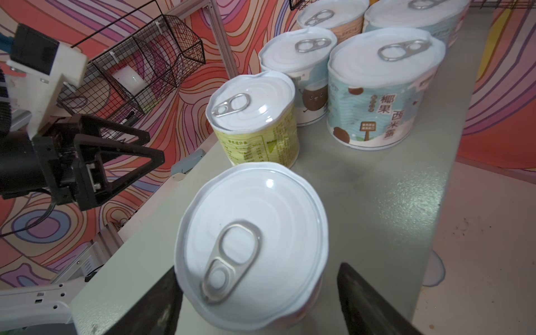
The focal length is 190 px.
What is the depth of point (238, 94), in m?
0.16
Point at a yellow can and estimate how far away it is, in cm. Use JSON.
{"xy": [250, 114], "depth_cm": 14.7}
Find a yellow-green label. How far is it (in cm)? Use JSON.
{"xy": [272, 144], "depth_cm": 15.4}
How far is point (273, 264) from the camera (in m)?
0.08
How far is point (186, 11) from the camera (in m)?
0.62
